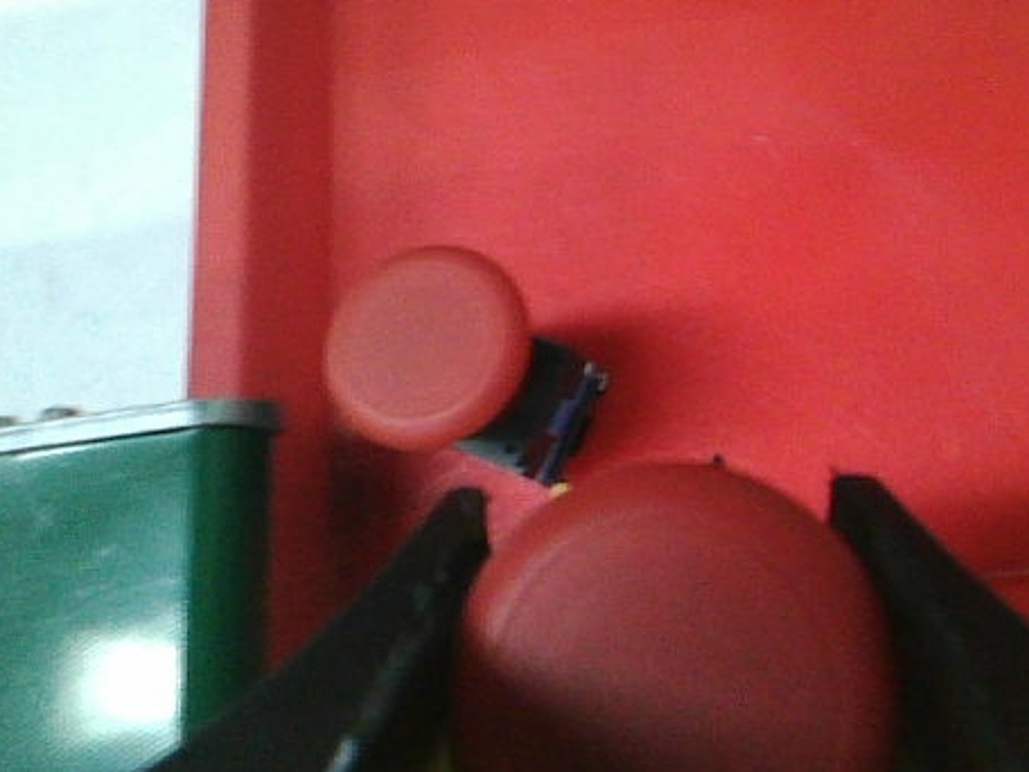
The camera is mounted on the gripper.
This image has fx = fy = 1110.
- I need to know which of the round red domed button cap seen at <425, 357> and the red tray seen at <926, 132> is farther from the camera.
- The red tray is further away.
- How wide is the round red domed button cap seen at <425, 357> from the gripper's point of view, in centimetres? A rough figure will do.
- 4 cm or so.
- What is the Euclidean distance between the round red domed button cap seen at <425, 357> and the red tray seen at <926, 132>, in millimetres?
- About 145 mm, straight-line.
